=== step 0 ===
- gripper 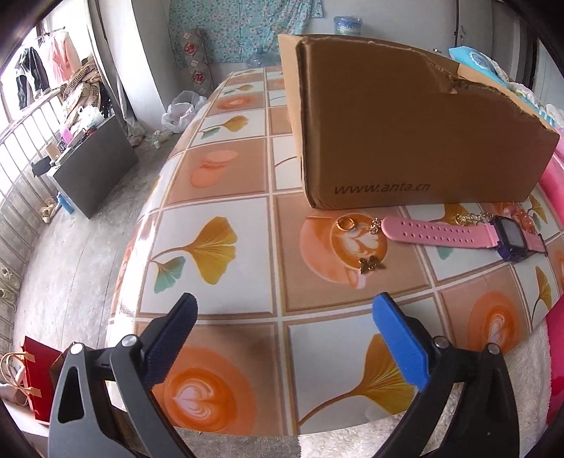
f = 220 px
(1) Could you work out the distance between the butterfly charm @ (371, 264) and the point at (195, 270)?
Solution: Approximately 111 mm
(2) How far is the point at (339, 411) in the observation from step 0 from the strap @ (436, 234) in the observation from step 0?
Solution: Approximately 129 mm
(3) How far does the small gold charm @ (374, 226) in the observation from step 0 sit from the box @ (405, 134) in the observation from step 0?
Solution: Approximately 65 mm
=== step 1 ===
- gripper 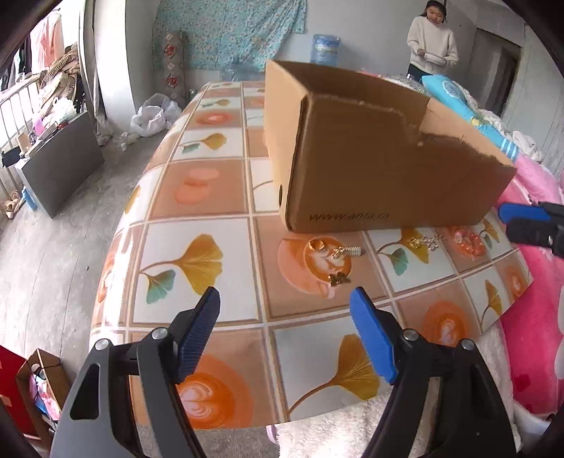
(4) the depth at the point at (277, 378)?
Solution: Approximately 109 mm
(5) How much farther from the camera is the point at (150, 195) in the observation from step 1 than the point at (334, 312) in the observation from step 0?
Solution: 81 mm
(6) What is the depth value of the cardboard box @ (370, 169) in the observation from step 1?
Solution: Approximately 131 mm
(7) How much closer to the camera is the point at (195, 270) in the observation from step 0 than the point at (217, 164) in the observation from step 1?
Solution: 98 mm
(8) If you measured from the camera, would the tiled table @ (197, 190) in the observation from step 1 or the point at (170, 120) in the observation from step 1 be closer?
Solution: The tiled table @ (197, 190) in the observation from step 1
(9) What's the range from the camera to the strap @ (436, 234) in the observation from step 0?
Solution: Approximately 126 mm
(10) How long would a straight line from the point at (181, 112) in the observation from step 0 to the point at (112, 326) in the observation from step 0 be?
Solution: Approximately 1568 mm
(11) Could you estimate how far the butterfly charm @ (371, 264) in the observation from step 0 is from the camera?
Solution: Approximately 124 mm
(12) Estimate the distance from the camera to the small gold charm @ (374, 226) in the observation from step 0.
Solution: Approximately 139 mm
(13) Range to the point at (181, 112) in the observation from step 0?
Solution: Approximately 1220 mm
